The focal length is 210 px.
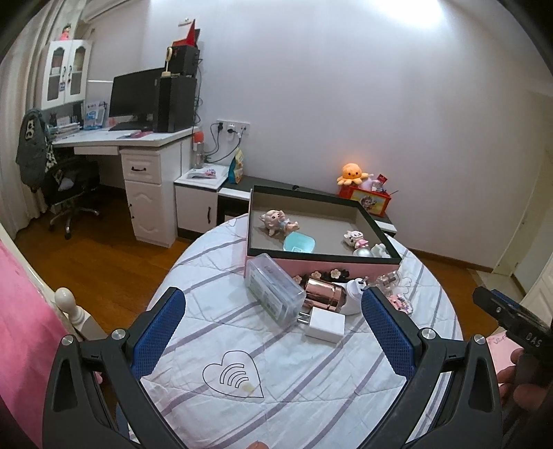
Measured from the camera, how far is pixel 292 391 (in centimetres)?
18.7

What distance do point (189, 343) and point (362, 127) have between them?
1.54 m

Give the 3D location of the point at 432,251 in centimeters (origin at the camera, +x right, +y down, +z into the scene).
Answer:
(165.8, 25.1, 171.5)

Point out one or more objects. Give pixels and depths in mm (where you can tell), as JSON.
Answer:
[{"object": "clear plastic case", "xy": [275, 294]}, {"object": "desk", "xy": [138, 142], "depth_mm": 944}, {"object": "rose-gold cylinder", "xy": [323, 294], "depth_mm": 281}, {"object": "white charger", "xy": [325, 325], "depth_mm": 250}, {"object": "white plug adapter", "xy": [353, 297], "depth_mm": 277}, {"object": "white bedpost", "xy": [66, 301]}]

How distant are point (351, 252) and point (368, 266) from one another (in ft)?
0.30

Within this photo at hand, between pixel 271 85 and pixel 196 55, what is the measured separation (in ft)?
1.86

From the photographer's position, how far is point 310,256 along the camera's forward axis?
0.32 metres

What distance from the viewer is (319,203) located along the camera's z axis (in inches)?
20.85

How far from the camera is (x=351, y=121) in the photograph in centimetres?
126.9

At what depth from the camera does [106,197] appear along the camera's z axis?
1.68m

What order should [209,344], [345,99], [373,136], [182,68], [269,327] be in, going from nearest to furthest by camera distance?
[209,344], [269,327], [182,68], [345,99], [373,136]

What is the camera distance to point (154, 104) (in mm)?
1004

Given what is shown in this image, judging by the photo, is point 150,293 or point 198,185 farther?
point 198,185

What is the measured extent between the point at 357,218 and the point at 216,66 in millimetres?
1400

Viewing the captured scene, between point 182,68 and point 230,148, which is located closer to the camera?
point 182,68

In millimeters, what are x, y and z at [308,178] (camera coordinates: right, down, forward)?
(274, -357, 1528)

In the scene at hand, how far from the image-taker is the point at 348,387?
192 millimetres

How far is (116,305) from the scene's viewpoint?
2.846 ft
